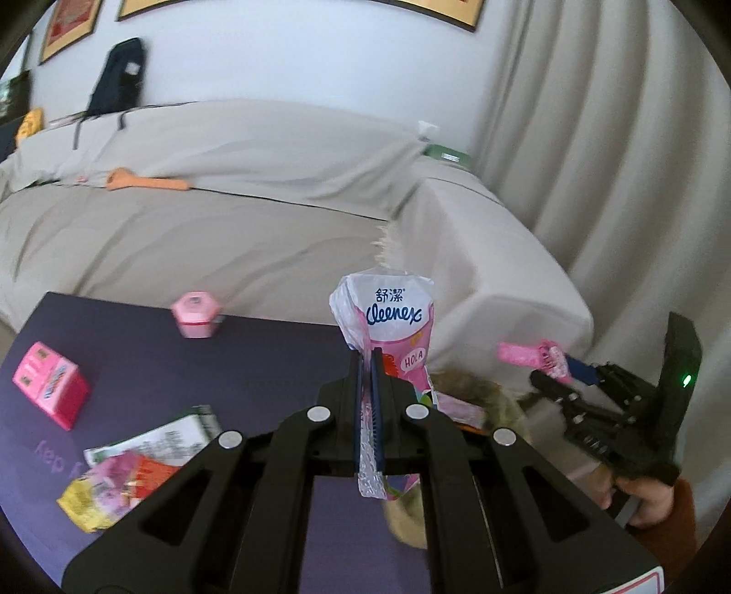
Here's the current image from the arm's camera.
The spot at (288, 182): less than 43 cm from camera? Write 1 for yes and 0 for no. 0
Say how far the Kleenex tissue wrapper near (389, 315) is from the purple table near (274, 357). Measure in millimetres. roughly 259 mm
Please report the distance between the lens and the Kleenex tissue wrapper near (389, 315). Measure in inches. roughly 5.2 in
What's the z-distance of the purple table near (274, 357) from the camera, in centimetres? roughly 34.6 cm
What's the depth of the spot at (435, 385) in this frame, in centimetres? roughly 36.8 cm
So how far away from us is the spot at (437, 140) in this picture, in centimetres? roughly 96.1 cm
